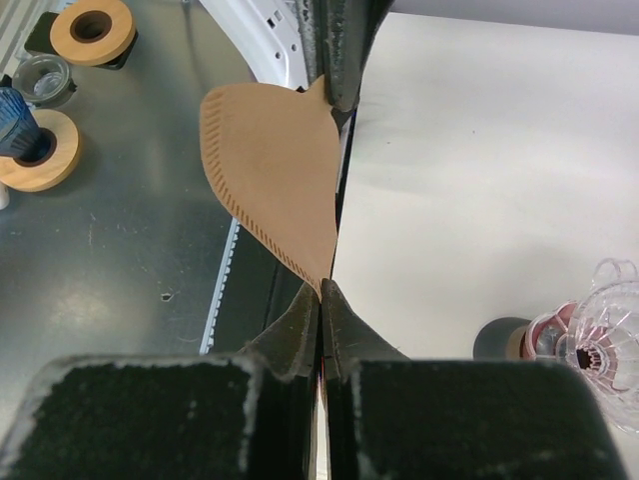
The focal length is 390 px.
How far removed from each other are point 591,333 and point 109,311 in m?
0.509

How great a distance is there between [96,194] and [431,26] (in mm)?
548

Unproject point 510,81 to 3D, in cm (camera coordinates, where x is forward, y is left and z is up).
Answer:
(55.8, -27.0, 23.2)

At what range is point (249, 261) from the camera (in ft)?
1.613

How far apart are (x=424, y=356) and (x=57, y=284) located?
465mm

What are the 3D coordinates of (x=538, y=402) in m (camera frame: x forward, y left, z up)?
(0.031, -0.017, -0.013)

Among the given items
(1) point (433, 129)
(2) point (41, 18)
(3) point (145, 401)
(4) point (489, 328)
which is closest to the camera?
(3) point (145, 401)

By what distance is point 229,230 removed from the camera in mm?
505

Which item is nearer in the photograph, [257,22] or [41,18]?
[257,22]

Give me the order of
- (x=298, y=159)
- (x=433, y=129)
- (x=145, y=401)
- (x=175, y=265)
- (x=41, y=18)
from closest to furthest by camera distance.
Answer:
1. (x=145, y=401)
2. (x=298, y=159)
3. (x=175, y=265)
4. (x=433, y=129)
5. (x=41, y=18)

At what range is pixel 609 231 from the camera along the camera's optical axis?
0.489 meters

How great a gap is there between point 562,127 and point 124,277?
61.8 cm

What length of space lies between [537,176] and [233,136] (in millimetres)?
512

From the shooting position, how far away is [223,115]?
0.106 m

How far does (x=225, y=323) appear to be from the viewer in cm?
47.0

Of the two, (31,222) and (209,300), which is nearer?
(209,300)

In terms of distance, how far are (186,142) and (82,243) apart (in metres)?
0.191

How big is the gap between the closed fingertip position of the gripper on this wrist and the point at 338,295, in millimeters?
28

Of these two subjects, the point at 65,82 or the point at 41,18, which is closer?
the point at 65,82

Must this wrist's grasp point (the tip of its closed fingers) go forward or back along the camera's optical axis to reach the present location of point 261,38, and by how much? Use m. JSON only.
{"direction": "forward", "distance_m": 0.202}

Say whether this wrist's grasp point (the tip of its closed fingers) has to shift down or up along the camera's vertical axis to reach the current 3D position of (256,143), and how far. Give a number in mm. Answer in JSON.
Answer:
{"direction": "up", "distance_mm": 46}

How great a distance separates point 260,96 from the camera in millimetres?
114

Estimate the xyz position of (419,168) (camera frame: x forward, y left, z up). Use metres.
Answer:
(0.524, -0.129, 0.099)

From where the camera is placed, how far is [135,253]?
50.0 cm

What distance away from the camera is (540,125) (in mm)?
536

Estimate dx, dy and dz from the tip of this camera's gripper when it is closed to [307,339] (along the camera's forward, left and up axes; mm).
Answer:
(-61, 3, -5)

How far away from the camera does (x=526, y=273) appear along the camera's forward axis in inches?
18.79
